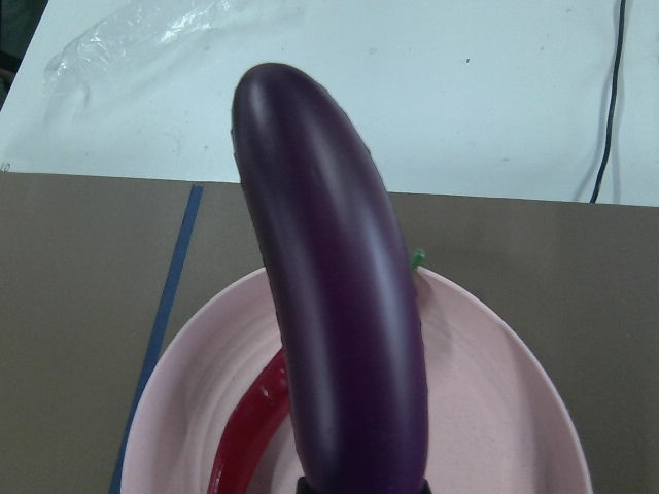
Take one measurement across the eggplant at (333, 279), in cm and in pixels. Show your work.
True size: about 3.3 cm
Edge pixels: (272, 293), (408, 264)
Size in pixels = sqrt((408 - 272)^2 + (293 - 264)^2) = 139 px
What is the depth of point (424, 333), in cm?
25.8
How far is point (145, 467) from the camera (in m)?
0.262
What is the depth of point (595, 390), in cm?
23.5
